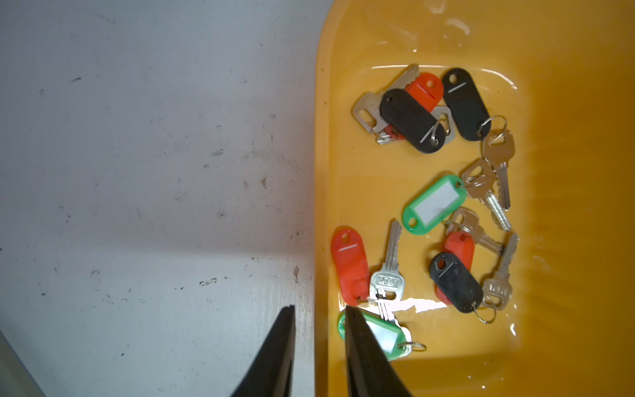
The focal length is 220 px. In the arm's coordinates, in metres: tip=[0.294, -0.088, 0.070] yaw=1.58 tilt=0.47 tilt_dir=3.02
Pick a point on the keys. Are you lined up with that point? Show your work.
Keys: at (434, 202)
Where the gripper would land: (318, 321)
Offset right in the image ≈ 0.084 m
Offset up in the image ≈ 0.046 m
Image right, in the arm's axes = (cos(yaw), sin(yaw)) = (cos(1.58), sin(1.58)) = (-0.009, 1.000)
Image up, in the arm's axes = (-sin(yaw), cos(yaw)) = (-1.000, -0.009)
Move = offset right * image right + offset up * image up = 0.084 * (-0.009, 1.000) + 0.046 * (-1.000, -0.009) = (-0.047, 0.084) m
Target = tip + move = (0.294, -0.088) + (-0.047, 0.084) = (0.247, -0.004) m
Length of the move = sqrt((-0.047)^2 + 0.084^2) = 0.096 m
Lined up (within 0.02 m)? 0.096 >= 0.02, so no
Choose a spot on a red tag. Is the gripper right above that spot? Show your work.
Red tag: at (349, 264)
Where the gripper would land: (318, 321)
Offset right in the image ≈ 0.025 m
Offset up in the image ≈ 0.007 m
Image right, in the arm's axes = (cos(yaw), sin(yaw)) = (cos(1.58), sin(1.58)) = (-0.009, 1.000)
Image up, in the arm's axes = (-sin(yaw), cos(yaw)) = (-1.000, -0.009)
Move = offset right * image right + offset up * image up = 0.025 * (-0.009, 1.000) + 0.007 * (-1.000, -0.009) = (-0.007, 0.025) m
Target = tip + move = (0.294, -0.088) + (-0.007, 0.025) = (0.287, -0.063) m
Length of the move = sqrt((-0.007)^2 + 0.025^2) = 0.026 m
Lined up (within 0.02 m)? 0.026 >= 0.02, so no
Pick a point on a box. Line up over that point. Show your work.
Box: at (321, 155)
Where the gripper would land: (318, 321)
Offset right in the image ≈ 0.002 m
Offset up in the image ≈ 0.065 m
Image right, in the arm's axes = (cos(yaw), sin(yaw)) = (cos(1.58), sin(1.58)) = (-0.009, 1.000)
Image up, in the arm's axes = (-sin(yaw), cos(yaw)) = (-1.000, -0.009)
Move = offset right * image right + offset up * image up = 0.002 * (-0.009, 1.000) + 0.065 * (-1.000, -0.009) = (-0.065, 0.001) m
Target = tip + move = (0.294, -0.088) + (-0.065, 0.001) = (0.229, -0.087) m
Length of the move = sqrt((-0.065)^2 + 0.001^2) = 0.065 m
Lined up to begin with (within 0.02 m)? 0.065 >= 0.02, so no
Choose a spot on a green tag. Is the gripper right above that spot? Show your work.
Green tag: at (385, 337)
Where the gripper would land: (318, 321)
Offset right in the image ≈ 0.051 m
Offset up in the image ≈ -0.040 m
Image right, in the arm's axes = (cos(yaw), sin(yaw)) = (cos(1.58), sin(1.58)) = (-0.009, 1.000)
Image up, in the arm's axes = (-sin(yaw), cos(yaw)) = (-1.000, -0.009)
Move = offset right * image right + offset up * image up = 0.051 * (-0.009, 1.000) + (-0.040) * (-1.000, -0.009) = (0.040, 0.051) m
Target = tip + move = (0.294, -0.088) + (0.040, 0.051) = (0.334, -0.037) m
Length of the move = sqrt(0.040^2 + 0.051^2) = 0.065 m
Lined up (within 0.02 m)? 0.065 >= 0.02, so no
